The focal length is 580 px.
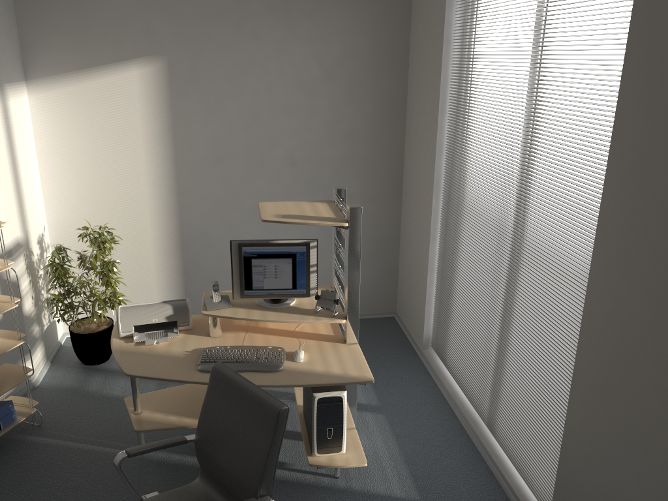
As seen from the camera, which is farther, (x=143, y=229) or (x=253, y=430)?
(x=143, y=229)

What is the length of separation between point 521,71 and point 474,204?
86 cm

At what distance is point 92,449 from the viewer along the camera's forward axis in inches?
142

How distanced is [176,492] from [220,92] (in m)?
3.13

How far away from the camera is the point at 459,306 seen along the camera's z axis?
13.5ft

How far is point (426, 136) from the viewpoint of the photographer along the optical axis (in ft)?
14.6

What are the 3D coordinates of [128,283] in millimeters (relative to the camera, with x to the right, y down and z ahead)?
(-1781, 285, 5005)

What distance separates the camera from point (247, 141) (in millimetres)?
4793

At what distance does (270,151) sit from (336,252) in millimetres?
1507

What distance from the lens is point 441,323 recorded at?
4.49m

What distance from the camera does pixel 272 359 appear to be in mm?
3196

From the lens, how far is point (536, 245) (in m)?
3.01

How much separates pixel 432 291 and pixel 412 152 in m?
1.17

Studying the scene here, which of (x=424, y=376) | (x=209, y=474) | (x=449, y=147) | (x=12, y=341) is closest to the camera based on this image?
(x=209, y=474)

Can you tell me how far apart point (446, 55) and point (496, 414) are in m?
2.43

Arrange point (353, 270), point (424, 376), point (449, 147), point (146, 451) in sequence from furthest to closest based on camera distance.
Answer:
1. point (424, 376)
2. point (449, 147)
3. point (353, 270)
4. point (146, 451)

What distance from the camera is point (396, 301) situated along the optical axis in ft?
18.0

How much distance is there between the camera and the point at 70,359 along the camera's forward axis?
184 inches

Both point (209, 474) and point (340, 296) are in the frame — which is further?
point (340, 296)

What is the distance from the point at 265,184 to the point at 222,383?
2692 millimetres

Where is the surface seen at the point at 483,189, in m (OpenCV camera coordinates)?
(0.94, -0.38, 3.62)

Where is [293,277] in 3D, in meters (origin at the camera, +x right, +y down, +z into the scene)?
(-0.25, 0.16, 3.49)

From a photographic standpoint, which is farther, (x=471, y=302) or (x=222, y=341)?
(x=471, y=302)
